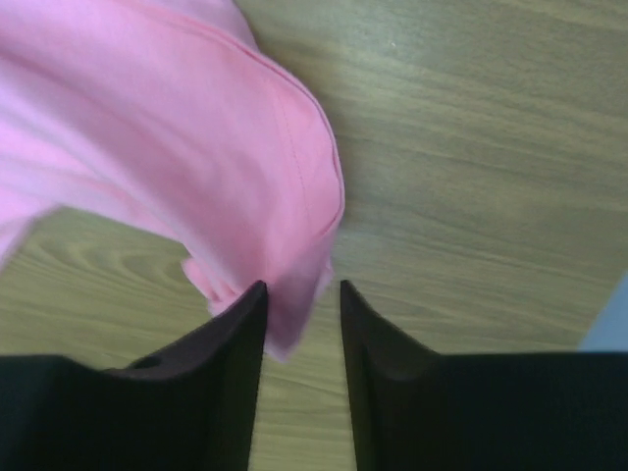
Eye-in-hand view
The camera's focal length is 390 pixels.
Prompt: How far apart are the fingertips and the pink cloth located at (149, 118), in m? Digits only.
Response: 0.099

